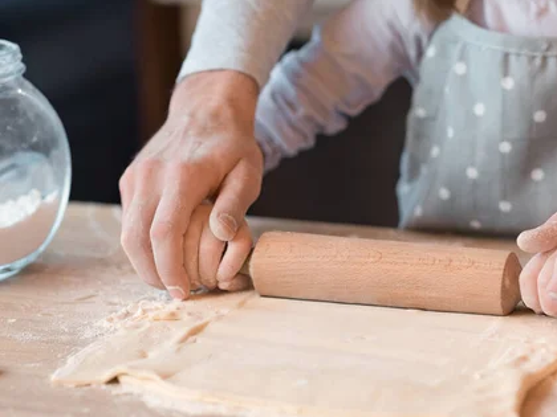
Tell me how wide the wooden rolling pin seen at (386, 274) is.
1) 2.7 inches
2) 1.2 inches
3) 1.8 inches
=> 3
